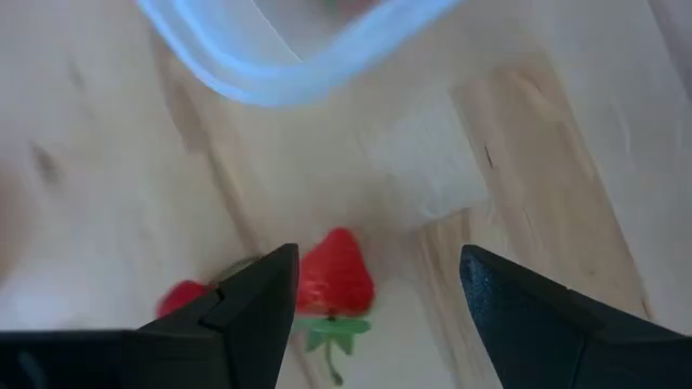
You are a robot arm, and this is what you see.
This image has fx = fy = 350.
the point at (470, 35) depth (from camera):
141 mm.
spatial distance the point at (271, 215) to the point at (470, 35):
110 mm.
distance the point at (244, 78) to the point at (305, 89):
26 mm.
